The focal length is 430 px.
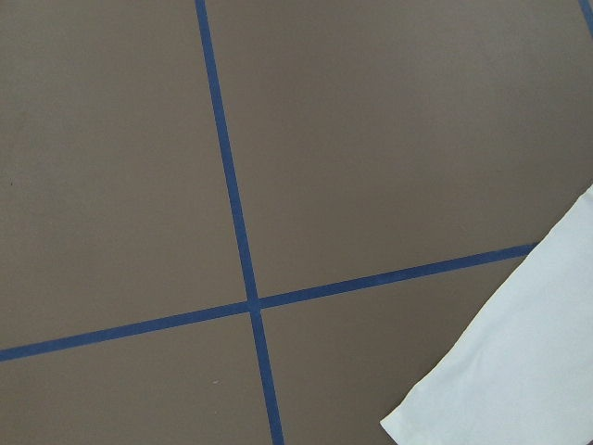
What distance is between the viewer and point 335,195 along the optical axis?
0.414 metres

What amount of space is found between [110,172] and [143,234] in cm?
6.9

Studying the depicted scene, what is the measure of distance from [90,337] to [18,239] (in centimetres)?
11.7

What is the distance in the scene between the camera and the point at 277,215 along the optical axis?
1.346ft

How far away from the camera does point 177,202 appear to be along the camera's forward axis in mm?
412

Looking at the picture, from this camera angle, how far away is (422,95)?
433 millimetres

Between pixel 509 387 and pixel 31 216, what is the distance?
18.38 inches

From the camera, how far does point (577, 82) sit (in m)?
0.437

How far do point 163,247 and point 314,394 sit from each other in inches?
7.55

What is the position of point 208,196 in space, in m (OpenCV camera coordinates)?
(-0.085, -0.028, 0.413)

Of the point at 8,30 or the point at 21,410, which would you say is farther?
the point at 8,30

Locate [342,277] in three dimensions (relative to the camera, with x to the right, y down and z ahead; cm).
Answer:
(4.2, 4.9, 40.1)

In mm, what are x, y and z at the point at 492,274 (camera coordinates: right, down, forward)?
(183, 47, 403)

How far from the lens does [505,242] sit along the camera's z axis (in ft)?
1.337

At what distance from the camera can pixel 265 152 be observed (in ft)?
1.383

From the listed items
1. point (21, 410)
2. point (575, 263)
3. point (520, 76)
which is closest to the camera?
point (21, 410)

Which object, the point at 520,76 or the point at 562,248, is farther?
the point at 520,76

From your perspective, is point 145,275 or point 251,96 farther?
point 251,96

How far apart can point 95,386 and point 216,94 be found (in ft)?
0.969

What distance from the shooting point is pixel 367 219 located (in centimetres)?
41.0

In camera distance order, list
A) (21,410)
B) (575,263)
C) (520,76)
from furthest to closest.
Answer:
1. (520,76)
2. (575,263)
3. (21,410)

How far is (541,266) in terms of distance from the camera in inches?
15.83

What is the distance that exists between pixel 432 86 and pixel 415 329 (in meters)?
0.240
